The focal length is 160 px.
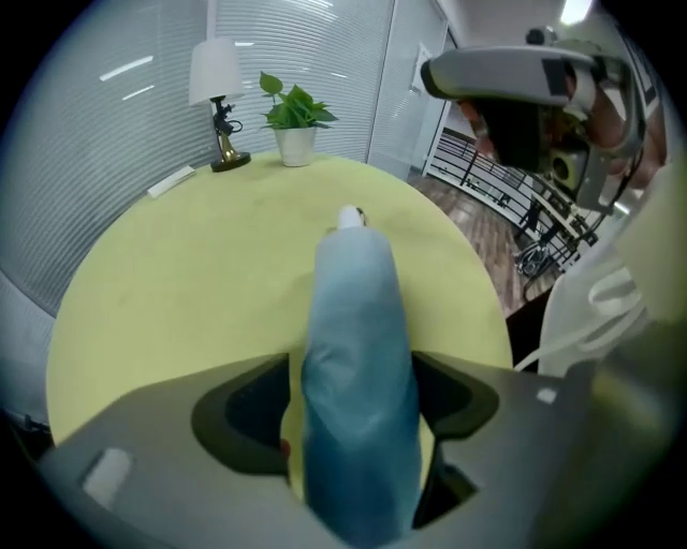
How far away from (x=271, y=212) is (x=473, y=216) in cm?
254.6

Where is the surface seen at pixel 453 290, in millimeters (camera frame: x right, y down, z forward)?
(133, 20, 179)

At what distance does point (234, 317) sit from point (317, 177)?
32.5cm

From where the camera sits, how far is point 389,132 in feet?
3.839

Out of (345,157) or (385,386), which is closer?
(385,386)

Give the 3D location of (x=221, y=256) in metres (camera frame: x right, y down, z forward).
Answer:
(-0.153, -0.021, 0.169)

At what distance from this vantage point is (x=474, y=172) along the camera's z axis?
2.164 m

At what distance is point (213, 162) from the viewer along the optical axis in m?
0.352

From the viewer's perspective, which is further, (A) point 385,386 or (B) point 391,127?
(B) point 391,127

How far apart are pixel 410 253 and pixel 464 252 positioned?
10.5cm

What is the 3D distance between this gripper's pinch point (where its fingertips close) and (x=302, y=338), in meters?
0.046

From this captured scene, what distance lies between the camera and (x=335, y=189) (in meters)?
0.295

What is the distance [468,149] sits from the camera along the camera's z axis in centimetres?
202.6

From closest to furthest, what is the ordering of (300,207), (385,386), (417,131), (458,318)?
(385,386)
(458,318)
(300,207)
(417,131)

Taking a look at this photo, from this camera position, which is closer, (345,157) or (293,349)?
(293,349)

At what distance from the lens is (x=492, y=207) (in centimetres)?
217.2

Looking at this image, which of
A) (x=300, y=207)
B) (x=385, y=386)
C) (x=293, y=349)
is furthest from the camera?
(x=300, y=207)

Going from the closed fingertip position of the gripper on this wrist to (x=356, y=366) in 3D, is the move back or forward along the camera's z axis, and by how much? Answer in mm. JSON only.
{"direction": "back", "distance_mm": 36}

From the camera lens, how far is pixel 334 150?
927 mm

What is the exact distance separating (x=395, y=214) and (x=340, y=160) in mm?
302

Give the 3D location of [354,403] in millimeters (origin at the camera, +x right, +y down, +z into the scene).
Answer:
(4, 65, 68)

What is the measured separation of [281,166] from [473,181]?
3.443 m

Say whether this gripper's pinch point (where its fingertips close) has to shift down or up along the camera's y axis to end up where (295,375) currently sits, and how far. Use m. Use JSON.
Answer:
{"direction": "down", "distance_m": 0.022}

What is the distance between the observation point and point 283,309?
0.138 metres

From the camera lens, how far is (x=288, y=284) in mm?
155

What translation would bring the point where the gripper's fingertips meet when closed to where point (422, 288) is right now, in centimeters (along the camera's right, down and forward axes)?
(7.9, -3.6, 6.5)

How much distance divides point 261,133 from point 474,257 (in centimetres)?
91.0
